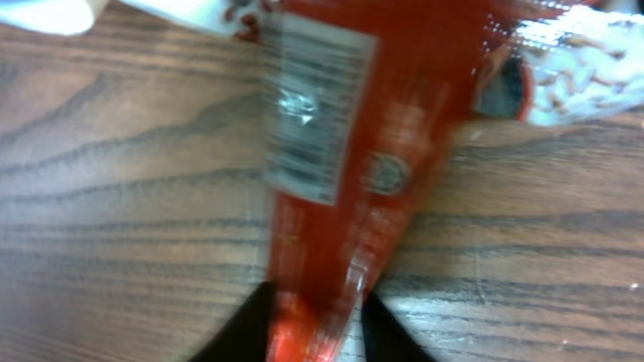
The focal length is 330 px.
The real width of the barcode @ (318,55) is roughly 2.4 cm.
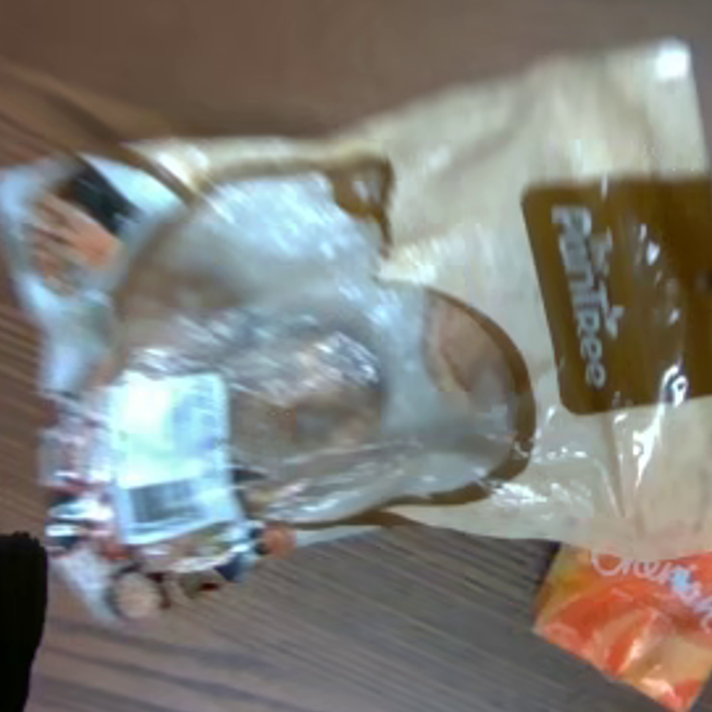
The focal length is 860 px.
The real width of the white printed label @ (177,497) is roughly 3.5 cm.
